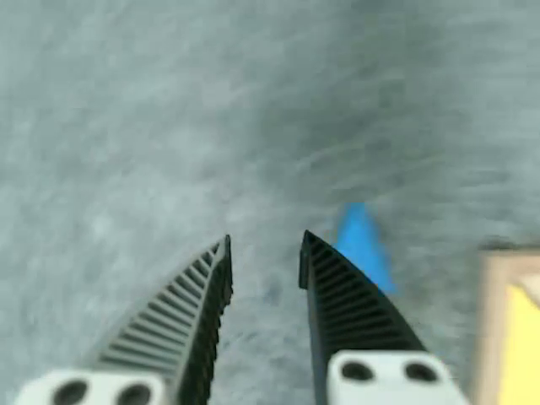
depth of the spot at (132, 359)
Reply in plain English.
Along the camera's viewing axis, the spot at (132, 359) is 7.9 centimeters out.

What's the z-distance of the spot at (56, 22) from the camera? Reply in plain English.
The camera depth at the spot at (56, 22) is 15.1 centimeters.

Guess how far the spot at (355, 338) is from the lens. Reply in plain English.
The camera sees the spot at (355, 338) at a depth of 8.4 centimeters.

How much distance separates the camera from the blue triangle near (363, 245)? Reply in plain English.
Judging by eye, the blue triangle near (363, 245) is 17.1 centimeters from the camera.

Give me the depth of the spot at (105, 17). Reply in plain English.
Judging by eye, the spot at (105, 17) is 15.2 centimeters from the camera.

